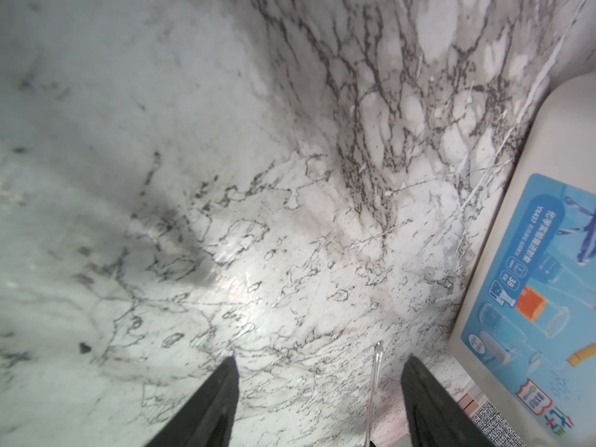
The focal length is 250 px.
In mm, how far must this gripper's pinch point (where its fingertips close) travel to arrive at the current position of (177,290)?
62

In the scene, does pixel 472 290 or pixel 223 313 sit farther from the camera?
pixel 472 290

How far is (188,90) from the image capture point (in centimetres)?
7.5

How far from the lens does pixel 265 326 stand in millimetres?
135

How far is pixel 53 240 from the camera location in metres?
0.079

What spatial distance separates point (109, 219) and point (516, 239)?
0.773ft

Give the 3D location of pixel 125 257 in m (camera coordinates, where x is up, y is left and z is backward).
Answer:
(-0.011, 0.057, -0.089)

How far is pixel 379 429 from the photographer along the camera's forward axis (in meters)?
0.337

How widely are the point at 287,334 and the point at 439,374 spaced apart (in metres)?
0.327

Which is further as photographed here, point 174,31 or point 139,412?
point 139,412

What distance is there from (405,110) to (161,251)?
0.112 m

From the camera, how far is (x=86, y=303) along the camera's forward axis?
0.298 ft

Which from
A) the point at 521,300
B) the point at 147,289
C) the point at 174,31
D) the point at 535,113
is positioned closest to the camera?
the point at 174,31

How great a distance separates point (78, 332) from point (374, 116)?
0.135 metres

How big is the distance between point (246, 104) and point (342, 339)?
6.13 inches

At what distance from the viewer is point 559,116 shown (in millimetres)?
133

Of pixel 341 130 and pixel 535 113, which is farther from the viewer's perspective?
pixel 535 113

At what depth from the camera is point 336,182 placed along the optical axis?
0.110 m

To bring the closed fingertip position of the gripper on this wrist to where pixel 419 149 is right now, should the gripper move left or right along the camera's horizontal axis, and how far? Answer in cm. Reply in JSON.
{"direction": "right", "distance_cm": 5.4}

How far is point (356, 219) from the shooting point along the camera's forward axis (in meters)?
0.126

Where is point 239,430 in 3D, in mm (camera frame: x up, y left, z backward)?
(-134, 40, -173)

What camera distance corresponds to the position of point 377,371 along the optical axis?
0.229 m

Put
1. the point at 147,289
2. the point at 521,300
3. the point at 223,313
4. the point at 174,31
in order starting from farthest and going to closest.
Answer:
the point at 521,300, the point at 223,313, the point at 147,289, the point at 174,31

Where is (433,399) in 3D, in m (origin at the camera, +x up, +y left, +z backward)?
(-0.047, -0.039, -0.067)

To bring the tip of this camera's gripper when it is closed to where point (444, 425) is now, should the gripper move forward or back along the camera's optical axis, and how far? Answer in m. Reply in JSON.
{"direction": "back", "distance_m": 0.033}

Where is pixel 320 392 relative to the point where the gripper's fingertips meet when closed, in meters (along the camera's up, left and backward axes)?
(-0.077, -0.012, -0.109)

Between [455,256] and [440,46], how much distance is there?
0.489 ft
